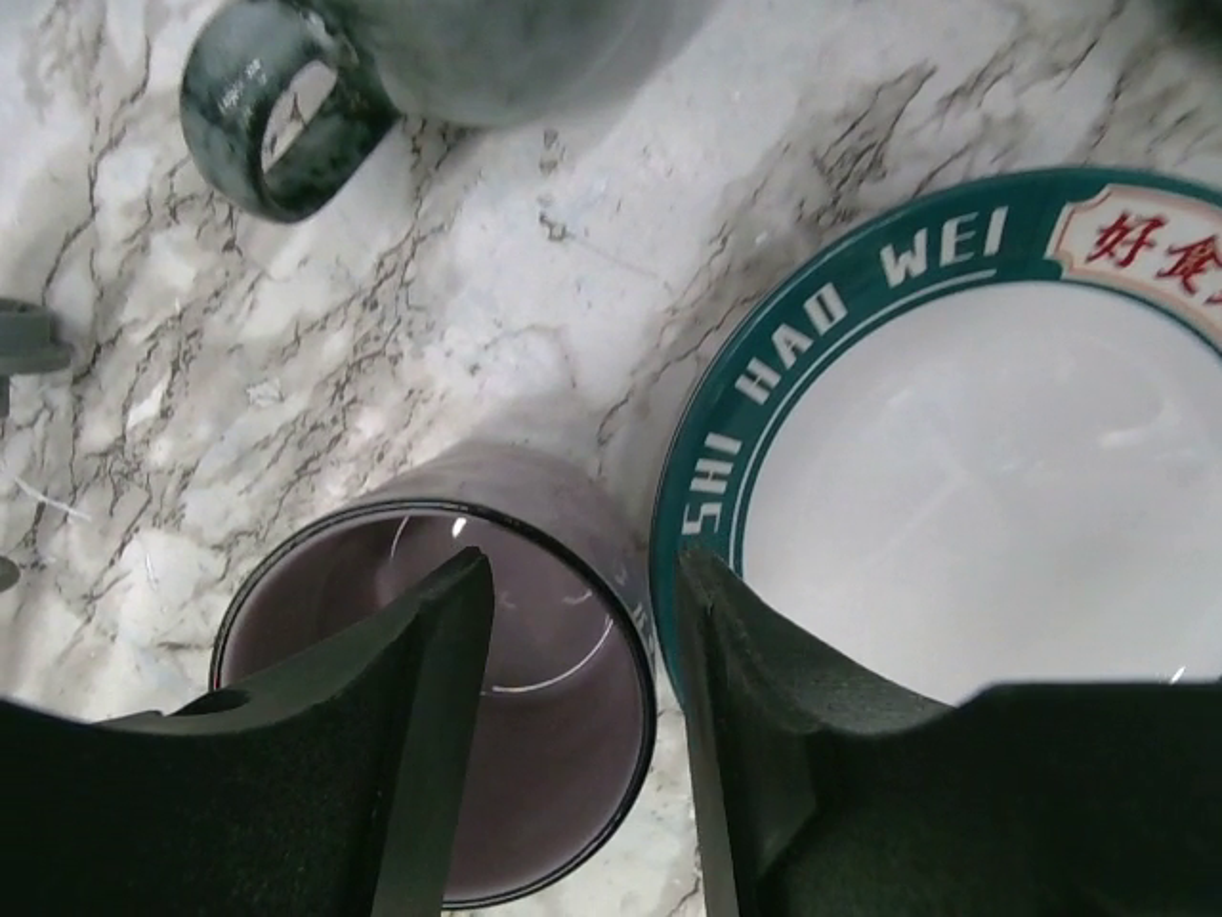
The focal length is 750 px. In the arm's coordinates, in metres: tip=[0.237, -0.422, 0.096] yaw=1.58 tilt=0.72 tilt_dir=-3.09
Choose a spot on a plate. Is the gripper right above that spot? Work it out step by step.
Plate: pixel (948, 447)
Going straight down, the gripper lands at: (581, 561)
Error right in the picture ≈ 0.096 m
Error up in the picture ≈ 0.014 m
Picture right, in the arm's axes = (cos(yaw), sin(yaw)) = (cos(1.58), sin(1.58)) = (-0.009, 1.000)
Picture up, in the arm's axes = (-sin(yaw), cos(yaw)) = (-1.000, -0.009)
Move = error right × picture right + error up × picture up = 0.096 × (-0.009, 1.000) + 0.014 × (-1.000, -0.009) = (-0.015, 0.096) m
Target = tip + move = (0.237, -0.422) + (-0.015, 0.096) = (0.222, -0.326) m
Length of the move = √((-0.015)² + 0.096²) = 0.097 m
Lined up (within 0.02 m)? 0.097 ≥ 0.02, so no
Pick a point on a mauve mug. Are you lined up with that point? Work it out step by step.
Mauve mug: pixel (562, 749)
Going straight down, the gripper lands at: (581, 561)
Error right in the picture ≈ -0.009 m
Error up in the picture ≈ -0.058 m
Picture right, in the arm's axes = (cos(yaw), sin(yaw)) = (cos(1.58), sin(1.58)) = (-0.009, 1.000)
Picture up, in the arm's axes = (-sin(yaw), cos(yaw)) = (-1.000, -0.009)
Move = error right × picture right + error up × picture up = -0.009 × (-0.009, 1.000) + (-0.058) × (-1.000, -0.009) = (0.058, -0.008) m
Target = tip + move = (0.237, -0.422) + (0.058, -0.008) = (0.295, -0.430) m
Length of the move = √(0.058² + (-0.008)²) = 0.059 m
Lined up (within 0.02 m)? 0.059 ≥ 0.02, so no
